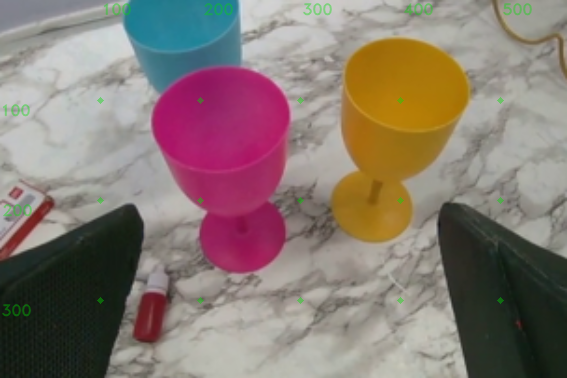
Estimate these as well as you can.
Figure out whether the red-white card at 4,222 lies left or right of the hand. Left.
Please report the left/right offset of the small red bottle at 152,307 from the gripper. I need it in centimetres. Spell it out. Left: twelve centimetres.
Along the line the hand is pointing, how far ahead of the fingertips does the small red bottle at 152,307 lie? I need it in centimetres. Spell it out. Eight centimetres.
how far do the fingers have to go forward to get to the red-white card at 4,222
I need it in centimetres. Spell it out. Fifteen centimetres.
